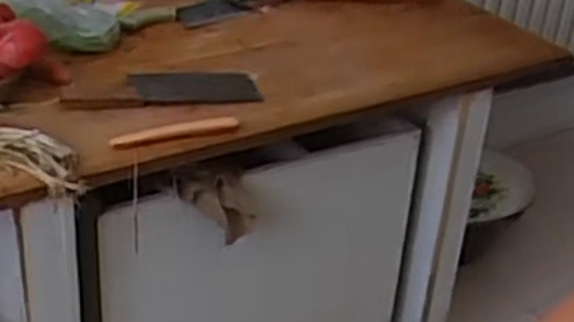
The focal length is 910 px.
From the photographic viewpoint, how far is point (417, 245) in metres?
1.823

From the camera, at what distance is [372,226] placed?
5.740 ft

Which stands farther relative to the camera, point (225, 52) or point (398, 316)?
point (398, 316)

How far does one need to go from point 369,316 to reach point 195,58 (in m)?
0.642

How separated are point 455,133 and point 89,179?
74.7 centimetres

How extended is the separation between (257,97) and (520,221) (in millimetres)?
982

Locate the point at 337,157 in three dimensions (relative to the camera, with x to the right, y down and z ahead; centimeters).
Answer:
(8.9, -0.5, 160.4)

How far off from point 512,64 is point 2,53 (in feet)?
3.004

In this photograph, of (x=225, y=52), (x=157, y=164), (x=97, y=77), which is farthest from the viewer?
(x=225, y=52)

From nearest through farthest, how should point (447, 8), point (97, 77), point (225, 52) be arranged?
1. point (97, 77)
2. point (225, 52)
3. point (447, 8)

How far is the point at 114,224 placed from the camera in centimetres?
143.4

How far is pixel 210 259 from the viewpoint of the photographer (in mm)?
1596

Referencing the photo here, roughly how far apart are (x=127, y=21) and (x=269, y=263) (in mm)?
527

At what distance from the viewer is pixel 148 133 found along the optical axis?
4.332 ft

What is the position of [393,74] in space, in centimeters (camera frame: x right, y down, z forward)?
(17.9, -14.5, 153.8)

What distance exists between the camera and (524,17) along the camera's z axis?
88.16 inches

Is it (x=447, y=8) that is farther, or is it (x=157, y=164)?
(x=447, y=8)

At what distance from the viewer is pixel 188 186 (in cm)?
138.5

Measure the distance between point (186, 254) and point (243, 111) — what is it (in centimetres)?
29.5

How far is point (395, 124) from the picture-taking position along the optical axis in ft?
5.408

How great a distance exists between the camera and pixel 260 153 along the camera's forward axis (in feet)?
4.851

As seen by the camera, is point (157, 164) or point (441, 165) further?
point (441, 165)

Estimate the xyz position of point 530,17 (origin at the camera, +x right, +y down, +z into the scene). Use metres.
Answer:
(0.594, -0.349, 2.236)
